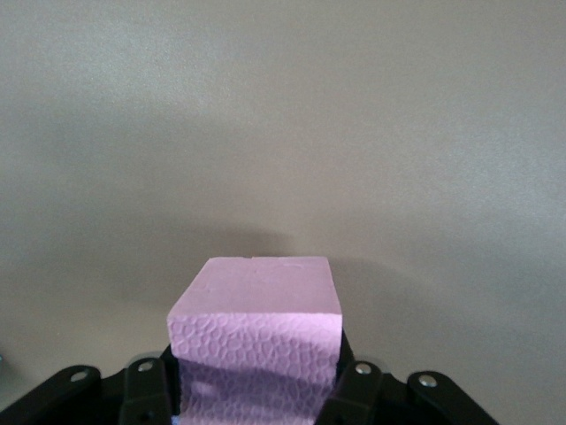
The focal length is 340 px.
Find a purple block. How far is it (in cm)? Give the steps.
Location: (254, 325)
Edges: (171, 340), (340, 340)
Size in the image = 340 − 171 = 169 px
Physical size ≈ 5.8 cm
Depth = focal length × physical size / size in the image = 340 × 5.8 / 169 = 11.7 cm
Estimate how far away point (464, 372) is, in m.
0.23
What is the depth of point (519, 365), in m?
0.23
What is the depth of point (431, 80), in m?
0.20
